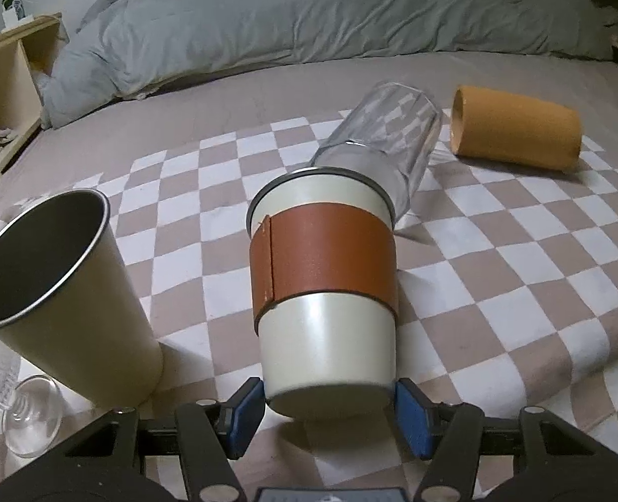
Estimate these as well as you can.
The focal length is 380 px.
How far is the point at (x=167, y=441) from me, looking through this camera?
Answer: The point at (x=167, y=441) sits about 0.091 m away.
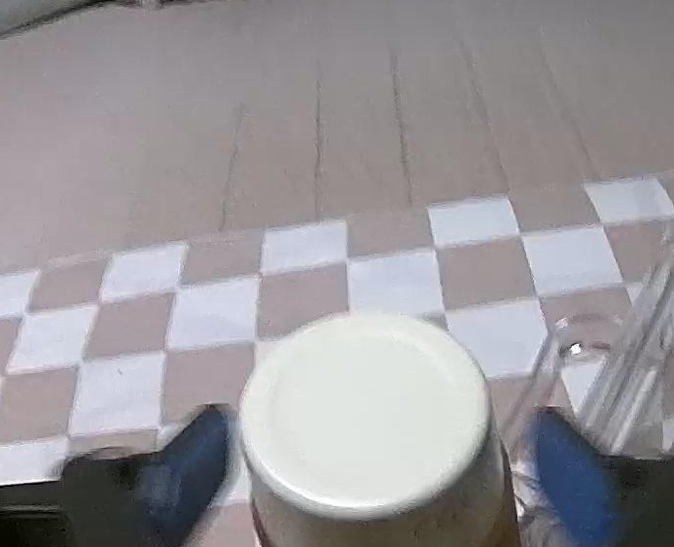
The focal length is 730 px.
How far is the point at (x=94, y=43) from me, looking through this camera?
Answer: The point at (x=94, y=43) sits about 0.741 m away.
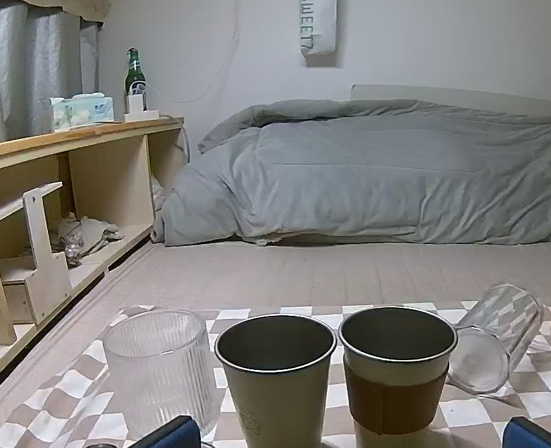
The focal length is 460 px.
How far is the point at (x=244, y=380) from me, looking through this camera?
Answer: The point at (x=244, y=380) sits about 0.279 m away.
